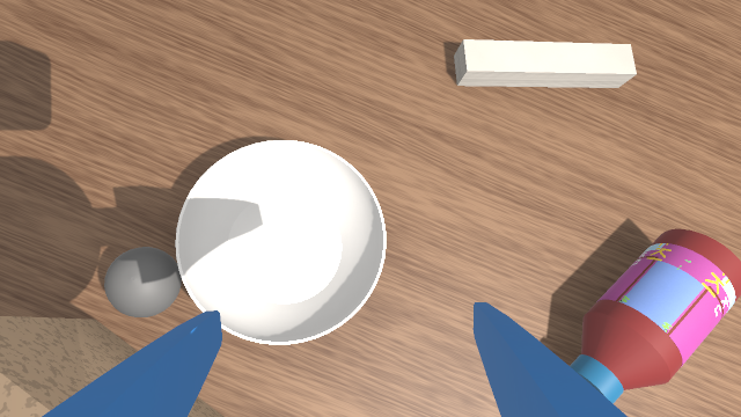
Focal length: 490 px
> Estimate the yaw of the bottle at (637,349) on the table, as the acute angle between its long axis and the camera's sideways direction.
41°
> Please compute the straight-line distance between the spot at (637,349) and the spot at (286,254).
214 millimetres
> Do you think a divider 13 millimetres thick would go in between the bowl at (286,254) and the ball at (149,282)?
No
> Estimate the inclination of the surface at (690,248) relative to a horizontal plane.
44°
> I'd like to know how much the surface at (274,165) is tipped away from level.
55°
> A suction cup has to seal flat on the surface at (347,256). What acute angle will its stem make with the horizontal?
43°
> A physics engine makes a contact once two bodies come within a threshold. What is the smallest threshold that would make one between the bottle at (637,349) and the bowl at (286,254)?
128 millimetres
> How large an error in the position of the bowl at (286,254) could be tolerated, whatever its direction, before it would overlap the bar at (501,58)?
114 millimetres
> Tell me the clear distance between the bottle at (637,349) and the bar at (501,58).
118 millimetres
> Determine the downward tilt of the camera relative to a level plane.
74°
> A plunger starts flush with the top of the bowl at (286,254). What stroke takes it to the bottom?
34 millimetres
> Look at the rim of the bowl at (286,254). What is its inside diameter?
115 millimetres
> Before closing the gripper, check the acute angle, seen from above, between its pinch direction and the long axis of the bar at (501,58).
2°
